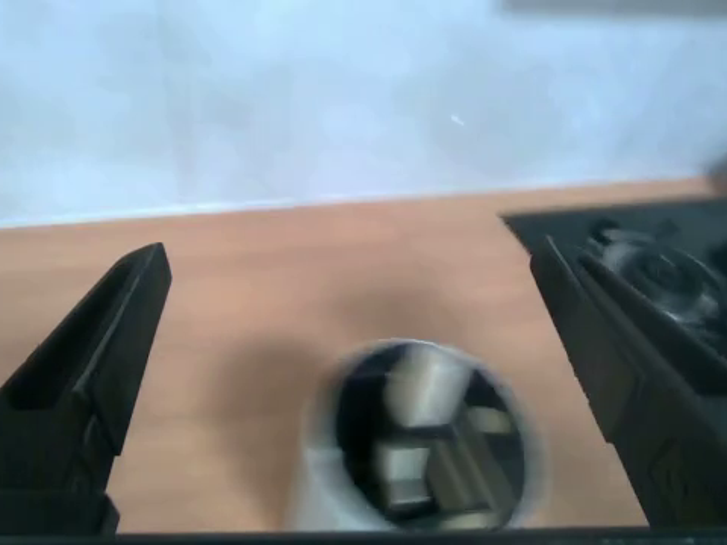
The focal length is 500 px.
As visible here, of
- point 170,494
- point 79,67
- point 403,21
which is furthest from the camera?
point 403,21

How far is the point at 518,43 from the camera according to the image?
71.6 cm

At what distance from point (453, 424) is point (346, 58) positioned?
522mm

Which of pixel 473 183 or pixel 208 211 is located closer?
pixel 208 211

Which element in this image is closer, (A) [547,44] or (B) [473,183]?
(A) [547,44]

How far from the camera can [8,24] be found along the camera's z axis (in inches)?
19.80

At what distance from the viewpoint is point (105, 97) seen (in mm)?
597

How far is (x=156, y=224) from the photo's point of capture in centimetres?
67.9

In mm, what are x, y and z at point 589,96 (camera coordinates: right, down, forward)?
(350, -275, 800)

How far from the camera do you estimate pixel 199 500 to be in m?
0.440

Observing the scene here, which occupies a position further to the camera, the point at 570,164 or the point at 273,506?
the point at 570,164

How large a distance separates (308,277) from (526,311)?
32.0cm

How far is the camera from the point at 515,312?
0.728 meters

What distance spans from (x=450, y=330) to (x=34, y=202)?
24.24 inches

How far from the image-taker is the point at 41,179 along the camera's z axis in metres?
0.648

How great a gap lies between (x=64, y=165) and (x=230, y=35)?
0.963ft

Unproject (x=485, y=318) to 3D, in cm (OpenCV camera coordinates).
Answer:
(16.7, 6.5, 70.4)

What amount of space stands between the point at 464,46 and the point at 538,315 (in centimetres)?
39.8

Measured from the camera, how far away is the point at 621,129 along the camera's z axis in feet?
2.805

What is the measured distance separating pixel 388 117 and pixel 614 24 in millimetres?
328

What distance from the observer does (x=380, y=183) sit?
0.863 m

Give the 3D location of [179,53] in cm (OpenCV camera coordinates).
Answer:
(-22.8, -27.1, 59.0)

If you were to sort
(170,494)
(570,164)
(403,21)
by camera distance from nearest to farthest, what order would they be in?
(170,494) → (403,21) → (570,164)
